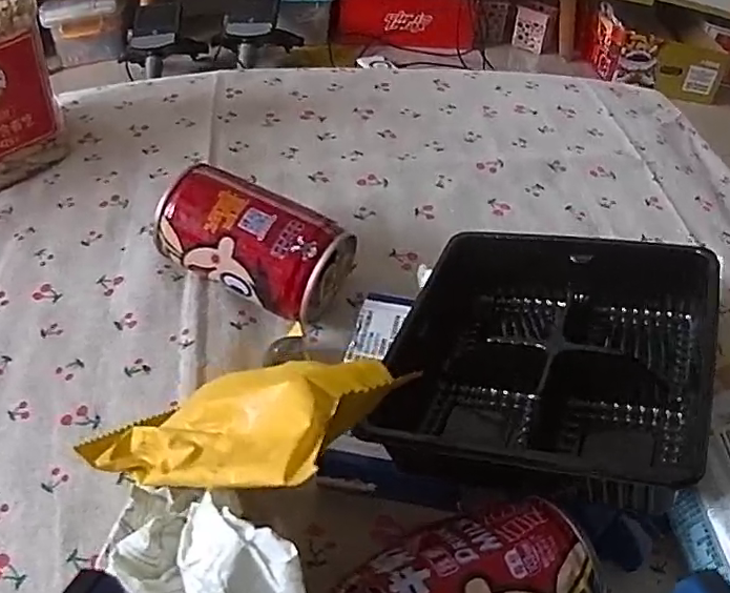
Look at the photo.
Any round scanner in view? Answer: Nope.
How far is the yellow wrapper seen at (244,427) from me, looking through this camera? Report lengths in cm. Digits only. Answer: 18.1
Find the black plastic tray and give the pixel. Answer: (550,363)
